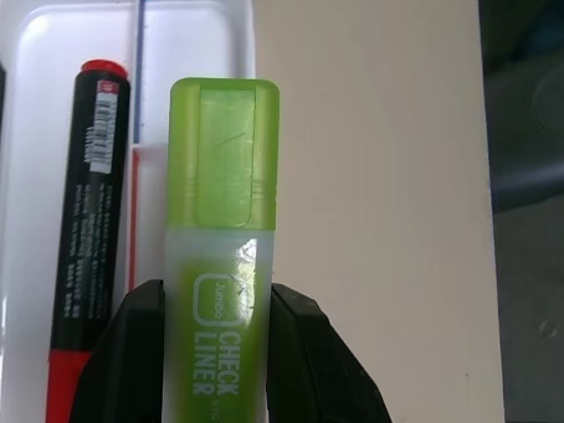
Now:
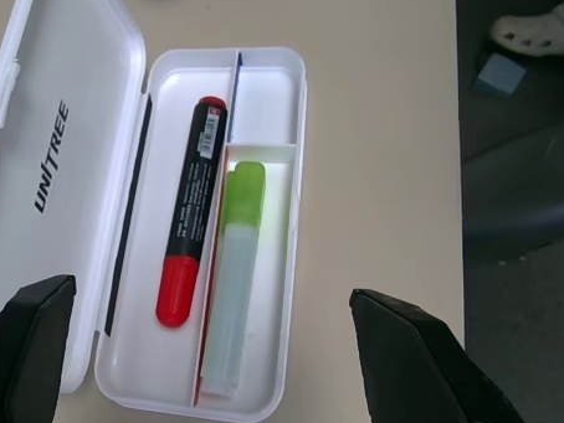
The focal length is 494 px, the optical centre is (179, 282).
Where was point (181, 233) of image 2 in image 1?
[72, 312]
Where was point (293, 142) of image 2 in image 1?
hidden
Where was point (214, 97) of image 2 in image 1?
[106, 60]
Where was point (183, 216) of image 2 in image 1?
[71, 280]
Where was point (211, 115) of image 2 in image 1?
[104, 96]
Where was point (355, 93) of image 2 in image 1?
[331, 45]
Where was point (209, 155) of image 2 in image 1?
[106, 168]
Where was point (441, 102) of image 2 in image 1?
[461, 58]
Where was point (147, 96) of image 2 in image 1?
out of view
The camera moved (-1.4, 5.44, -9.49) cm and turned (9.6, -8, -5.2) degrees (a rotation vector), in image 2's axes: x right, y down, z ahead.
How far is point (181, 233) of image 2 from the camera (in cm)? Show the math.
Same point in image 1: (72, 312)
Lens distortion: small
With the camera's turn undone = (72, 312) rotated by (-9.6, 8, 5.2) degrees = (135, 388)
Disparity in y = 388 - 233 = 155 px
Pixels from centre = 388 - 282 = 106 px
Depth = (focal length * move down - pixels from centre * move ahead) / disparity = (494 * 5.44 - 106 * (-9.49)) / 155 = (2687.36 - (-1005.94)) / 155 = 3693.3 / 155 = 23.8 cm
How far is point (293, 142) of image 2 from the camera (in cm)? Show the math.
Same point in image 1: hidden, so can't triangulate
Estimated depth ≈ 25.8 cm
